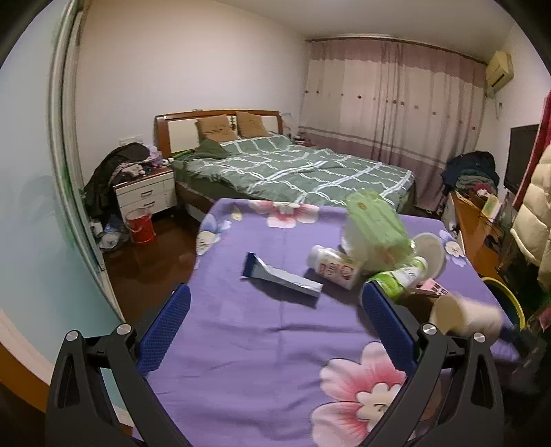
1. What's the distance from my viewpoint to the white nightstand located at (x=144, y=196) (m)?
Roughly 1.584 m.
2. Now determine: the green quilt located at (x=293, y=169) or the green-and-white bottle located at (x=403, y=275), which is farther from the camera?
It would be the green quilt.
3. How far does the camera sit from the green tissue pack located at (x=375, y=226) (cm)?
The green tissue pack located at (x=375, y=226) sits about 28.8 cm away.
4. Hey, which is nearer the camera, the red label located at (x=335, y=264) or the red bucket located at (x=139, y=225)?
I'd say the red label.
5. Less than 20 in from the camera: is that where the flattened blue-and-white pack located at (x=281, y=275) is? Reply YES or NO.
YES
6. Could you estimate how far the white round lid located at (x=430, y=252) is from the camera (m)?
I'd say 0.288 m.
